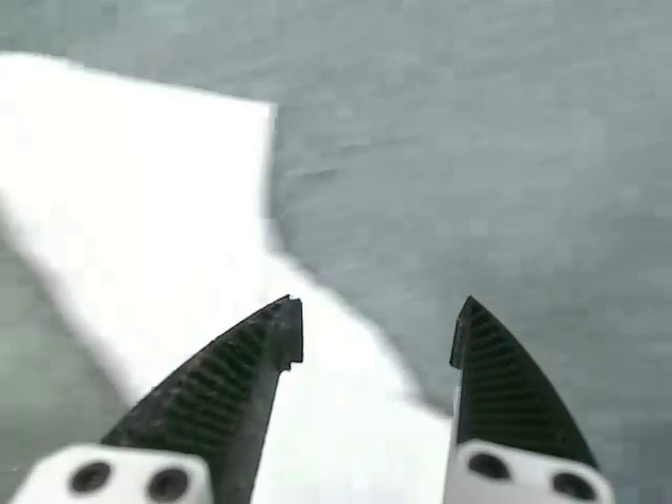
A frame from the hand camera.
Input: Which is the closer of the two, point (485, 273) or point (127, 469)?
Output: point (127, 469)
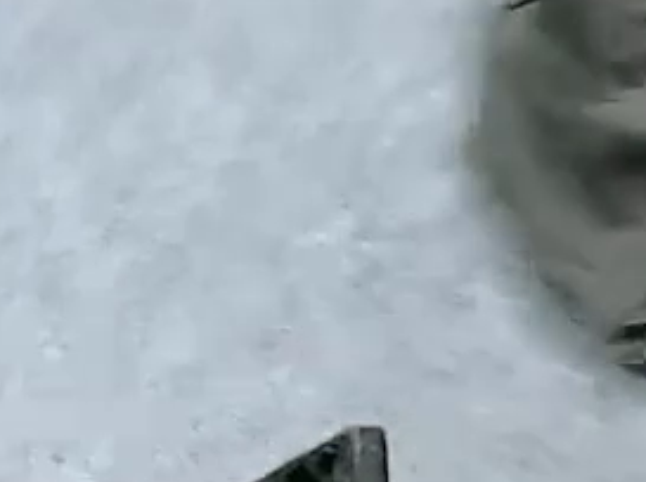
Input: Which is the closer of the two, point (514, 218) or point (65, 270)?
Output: point (514, 218)
